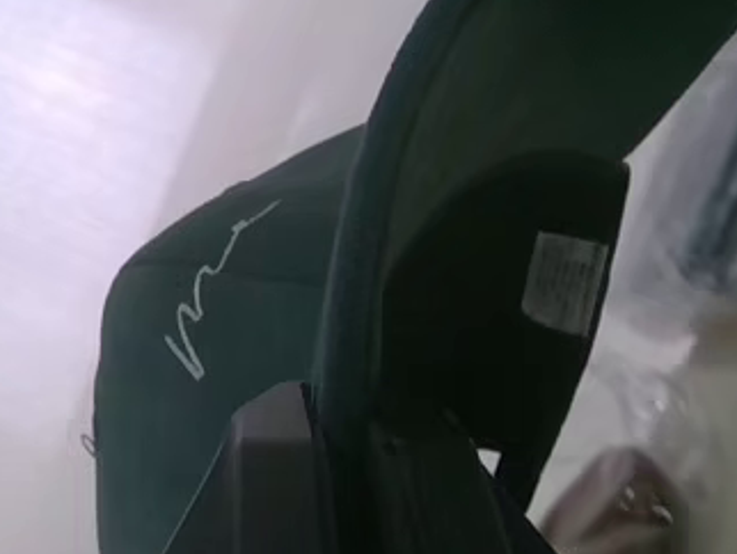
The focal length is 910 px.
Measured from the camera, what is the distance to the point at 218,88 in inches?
30.21

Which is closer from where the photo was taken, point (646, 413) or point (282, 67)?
point (646, 413)

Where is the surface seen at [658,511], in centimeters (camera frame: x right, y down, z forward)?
(13.9, 11.4, 45.2)

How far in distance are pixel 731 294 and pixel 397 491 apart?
42.8cm

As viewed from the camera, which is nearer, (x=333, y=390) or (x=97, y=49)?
(x=333, y=390)

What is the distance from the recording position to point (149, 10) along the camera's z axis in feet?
2.49

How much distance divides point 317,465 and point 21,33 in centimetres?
78.2

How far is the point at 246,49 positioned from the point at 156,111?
0.09 meters

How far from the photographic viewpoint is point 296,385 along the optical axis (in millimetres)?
90

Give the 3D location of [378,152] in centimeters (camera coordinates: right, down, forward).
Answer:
(0.1, -1.2, 8.6)

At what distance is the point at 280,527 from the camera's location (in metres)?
0.07

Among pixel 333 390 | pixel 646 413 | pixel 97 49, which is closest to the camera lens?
pixel 333 390

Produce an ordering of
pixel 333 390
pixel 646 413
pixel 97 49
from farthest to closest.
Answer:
pixel 97 49 > pixel 646 413 > pixel 333 390

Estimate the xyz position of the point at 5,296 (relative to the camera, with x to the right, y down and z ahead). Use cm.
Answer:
(-33.4, 1.7, 80.2)

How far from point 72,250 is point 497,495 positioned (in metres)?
0.77

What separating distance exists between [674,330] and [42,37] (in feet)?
1.83

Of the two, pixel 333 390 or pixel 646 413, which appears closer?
pixel 333 390

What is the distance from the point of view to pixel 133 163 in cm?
77.9

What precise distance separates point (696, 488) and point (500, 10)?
413 millimetres

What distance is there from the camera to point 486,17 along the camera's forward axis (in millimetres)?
91

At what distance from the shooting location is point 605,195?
150 mm

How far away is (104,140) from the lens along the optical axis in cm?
77.6

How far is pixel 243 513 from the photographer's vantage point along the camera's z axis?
0.07 metres
